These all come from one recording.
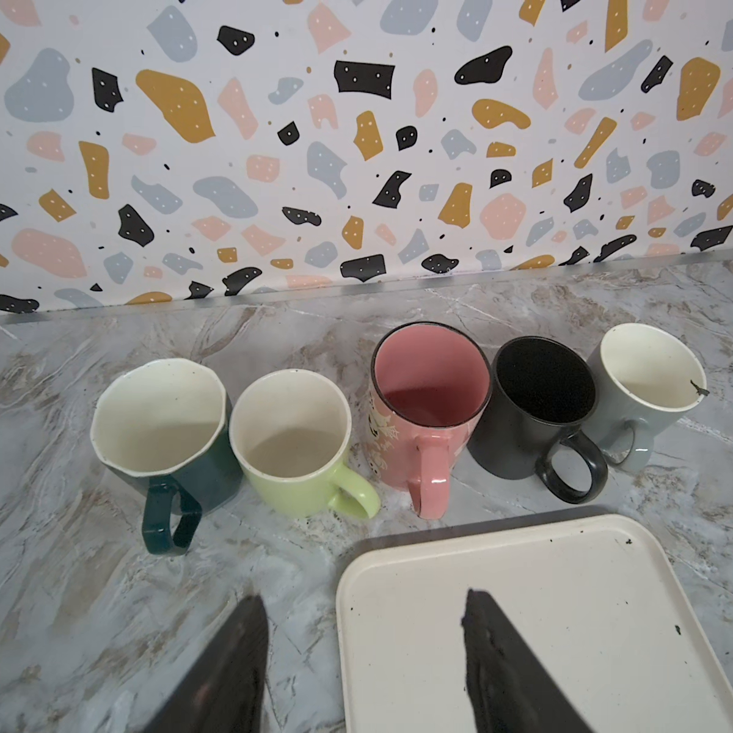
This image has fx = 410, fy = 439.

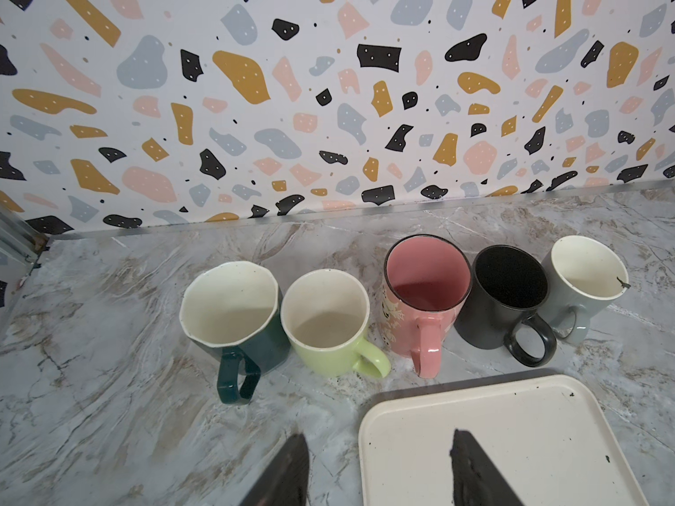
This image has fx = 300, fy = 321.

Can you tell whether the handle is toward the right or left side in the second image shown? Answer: left
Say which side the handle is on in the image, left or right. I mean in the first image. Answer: left
